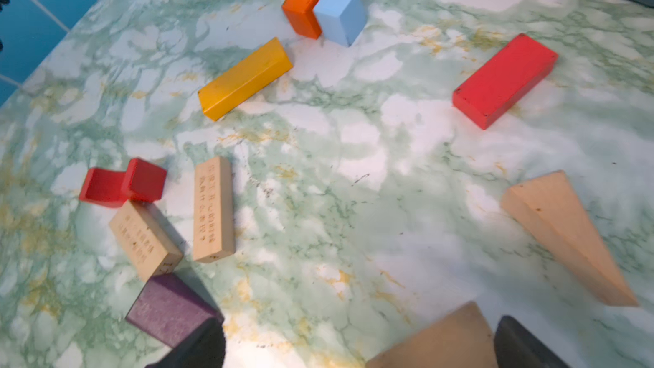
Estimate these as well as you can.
1. Is a rightward move in the image the correct choice for getting from the tan block at (153, 254) to the yellow bar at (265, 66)?
Yes.
2. With y pointing up, when moving the mouse from the tan block at (153, 254) to the purple brick at (167, 311), is the vertical offset negative or positive?
Negative.
3. If a cursor moved straight across the picture from left to right, would it pass the yellow bar before the tan block at (153, 254)?
No.
